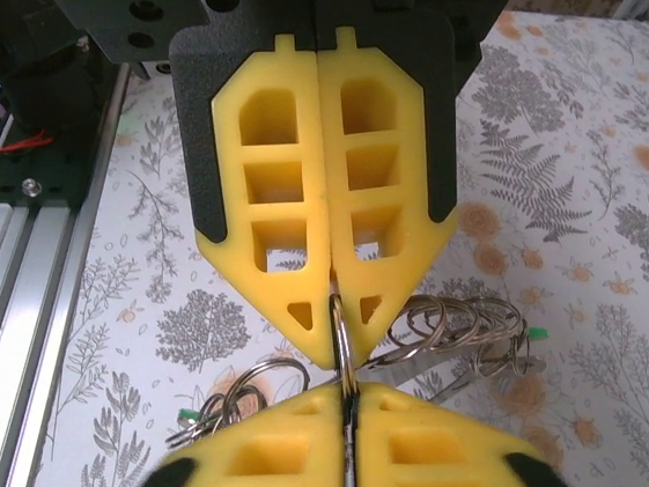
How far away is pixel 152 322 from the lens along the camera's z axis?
1.052ft

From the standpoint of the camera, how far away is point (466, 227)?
0.394 m

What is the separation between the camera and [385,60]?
0.082 meters

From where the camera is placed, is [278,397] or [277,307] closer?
[277,307]

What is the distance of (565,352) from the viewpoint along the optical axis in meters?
0.339

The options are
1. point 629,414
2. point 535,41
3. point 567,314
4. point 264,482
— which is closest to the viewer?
point 264,482

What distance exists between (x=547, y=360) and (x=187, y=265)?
0.924 feet

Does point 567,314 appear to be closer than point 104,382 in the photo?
No

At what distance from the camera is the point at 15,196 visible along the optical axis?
353 millimetres

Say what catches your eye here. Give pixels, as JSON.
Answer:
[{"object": "keyring", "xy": [341, 344]}]

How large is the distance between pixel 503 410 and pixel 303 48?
1.000 ft

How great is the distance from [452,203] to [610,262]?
38.1 cm

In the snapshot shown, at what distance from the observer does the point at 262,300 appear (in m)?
0.088

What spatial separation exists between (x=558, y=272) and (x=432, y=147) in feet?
1.137

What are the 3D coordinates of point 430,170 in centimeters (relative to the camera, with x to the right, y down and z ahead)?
(2.0, -1.4, 8.6)

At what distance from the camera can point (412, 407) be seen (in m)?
0.077

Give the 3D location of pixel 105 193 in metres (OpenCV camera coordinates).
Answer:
(-0.179, -0.041, 0.375)

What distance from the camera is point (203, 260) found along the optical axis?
0.350 meters
